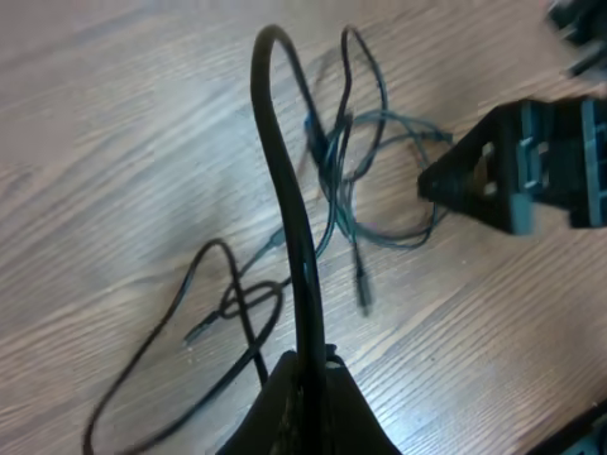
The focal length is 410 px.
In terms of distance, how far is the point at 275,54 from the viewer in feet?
1.29

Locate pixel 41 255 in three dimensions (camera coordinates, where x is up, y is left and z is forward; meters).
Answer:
(-0.024, 0.224, 0.357)

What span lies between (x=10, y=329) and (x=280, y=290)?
0.23 meters

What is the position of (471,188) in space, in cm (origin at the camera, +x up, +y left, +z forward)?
(2.2, -9.5, 23.0)

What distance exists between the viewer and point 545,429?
445 mm

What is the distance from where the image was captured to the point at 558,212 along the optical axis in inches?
17.60

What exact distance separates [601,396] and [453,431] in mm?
189

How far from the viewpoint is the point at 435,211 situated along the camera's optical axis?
0.42 meters

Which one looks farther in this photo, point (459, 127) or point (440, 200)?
point (459, 127)

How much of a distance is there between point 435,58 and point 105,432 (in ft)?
1.57

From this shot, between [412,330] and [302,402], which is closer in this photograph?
[302,402]

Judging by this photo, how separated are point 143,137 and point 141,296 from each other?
14.2 centimetres

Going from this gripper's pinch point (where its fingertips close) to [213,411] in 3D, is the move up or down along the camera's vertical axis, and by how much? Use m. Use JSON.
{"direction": "down", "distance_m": 0.137}

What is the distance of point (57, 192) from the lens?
0.36m

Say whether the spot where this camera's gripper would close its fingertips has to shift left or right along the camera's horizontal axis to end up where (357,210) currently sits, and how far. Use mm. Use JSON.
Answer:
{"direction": "right", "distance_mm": 51}

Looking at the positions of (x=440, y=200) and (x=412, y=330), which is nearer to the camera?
(x=440, y=200)

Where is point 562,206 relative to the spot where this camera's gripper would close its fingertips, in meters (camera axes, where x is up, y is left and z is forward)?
(0.044, -0.128, 0.106)

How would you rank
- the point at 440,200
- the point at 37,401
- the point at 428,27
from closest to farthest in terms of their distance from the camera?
the point at 440,200 < the point at 37,401 < the point at 428,27

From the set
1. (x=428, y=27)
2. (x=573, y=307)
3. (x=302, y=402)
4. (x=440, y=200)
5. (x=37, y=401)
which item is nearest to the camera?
(x=302, y=402)

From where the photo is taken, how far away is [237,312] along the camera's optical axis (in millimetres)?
386

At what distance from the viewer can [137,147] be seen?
37.1cm

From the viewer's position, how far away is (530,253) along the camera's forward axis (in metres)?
0.44

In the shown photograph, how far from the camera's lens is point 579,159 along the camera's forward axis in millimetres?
192

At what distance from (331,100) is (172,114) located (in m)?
0.15

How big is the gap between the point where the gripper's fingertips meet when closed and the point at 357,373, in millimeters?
336

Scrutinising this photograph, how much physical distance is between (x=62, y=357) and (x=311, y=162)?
0.28m

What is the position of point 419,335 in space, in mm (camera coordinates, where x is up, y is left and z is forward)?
(-111, -120, 419)
